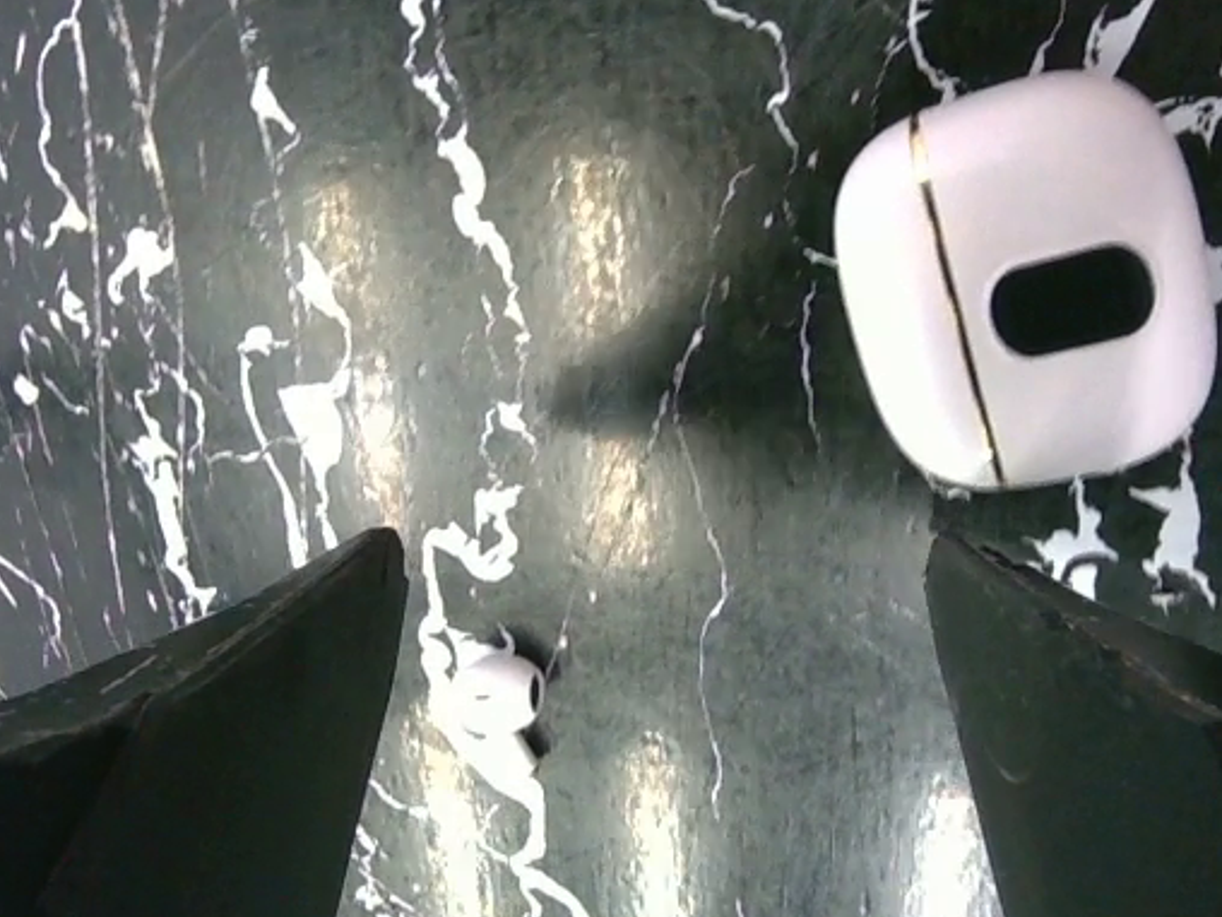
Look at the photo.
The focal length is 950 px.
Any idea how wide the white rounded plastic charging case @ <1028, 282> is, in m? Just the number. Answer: 0.044
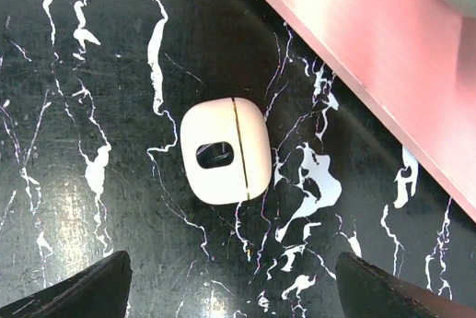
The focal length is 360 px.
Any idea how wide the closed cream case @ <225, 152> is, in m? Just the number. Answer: 0.044
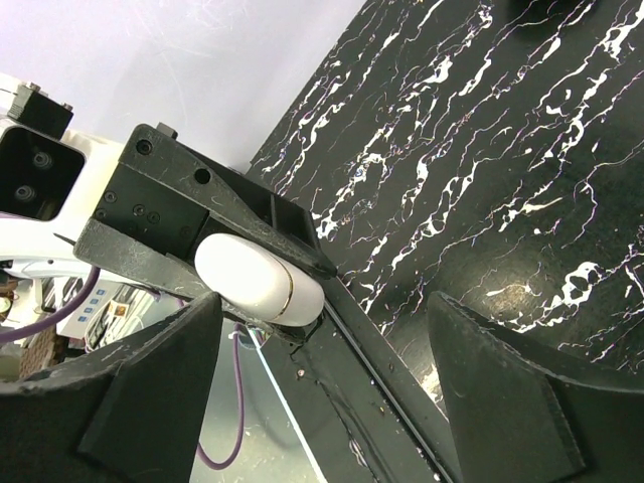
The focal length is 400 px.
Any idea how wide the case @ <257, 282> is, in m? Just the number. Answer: 0.024
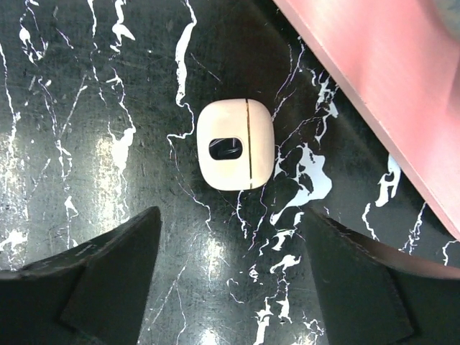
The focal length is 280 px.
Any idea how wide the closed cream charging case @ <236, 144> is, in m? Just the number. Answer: 0.043
